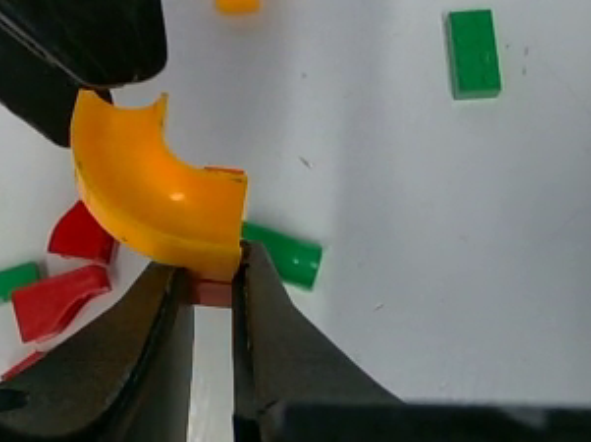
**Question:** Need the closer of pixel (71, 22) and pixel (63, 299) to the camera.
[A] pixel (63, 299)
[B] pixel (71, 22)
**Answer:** [B]

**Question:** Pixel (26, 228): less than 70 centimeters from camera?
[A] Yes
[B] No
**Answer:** [A]

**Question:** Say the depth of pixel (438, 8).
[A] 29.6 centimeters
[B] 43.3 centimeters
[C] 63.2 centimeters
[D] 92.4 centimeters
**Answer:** [A]

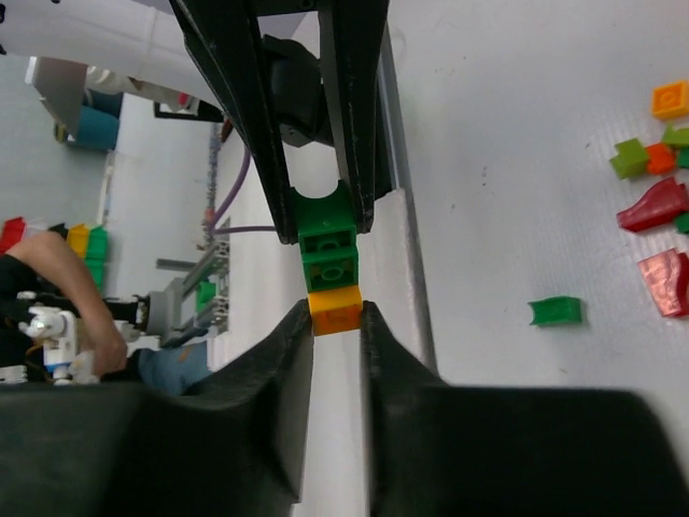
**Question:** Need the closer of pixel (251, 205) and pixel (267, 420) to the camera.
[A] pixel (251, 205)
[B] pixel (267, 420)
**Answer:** [B]

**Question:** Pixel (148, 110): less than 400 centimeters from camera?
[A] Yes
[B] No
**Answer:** [A]

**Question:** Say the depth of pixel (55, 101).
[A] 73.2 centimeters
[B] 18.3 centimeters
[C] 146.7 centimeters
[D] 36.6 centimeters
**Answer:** [A]

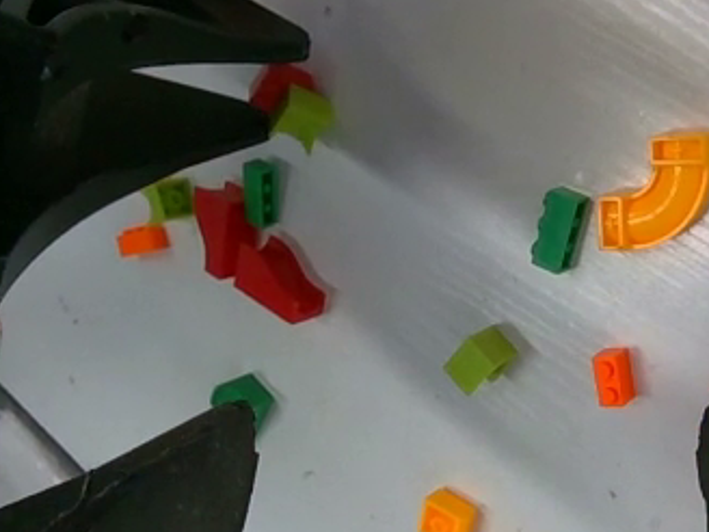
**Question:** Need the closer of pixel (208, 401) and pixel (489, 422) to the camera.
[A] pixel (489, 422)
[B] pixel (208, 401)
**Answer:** [A]

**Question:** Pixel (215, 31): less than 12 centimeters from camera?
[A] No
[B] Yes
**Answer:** [A]

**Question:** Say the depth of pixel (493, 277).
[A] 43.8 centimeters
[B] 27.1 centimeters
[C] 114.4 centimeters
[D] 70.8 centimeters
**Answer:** [B]

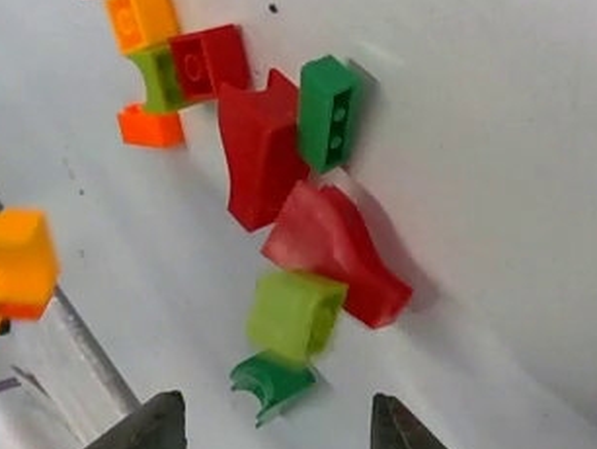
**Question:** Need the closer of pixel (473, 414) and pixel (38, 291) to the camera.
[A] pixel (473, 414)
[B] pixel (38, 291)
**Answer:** [B]

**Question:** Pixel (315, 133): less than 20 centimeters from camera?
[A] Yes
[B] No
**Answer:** [A]

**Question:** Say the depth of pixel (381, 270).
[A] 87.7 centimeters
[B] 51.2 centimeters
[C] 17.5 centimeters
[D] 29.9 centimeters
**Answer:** [C]

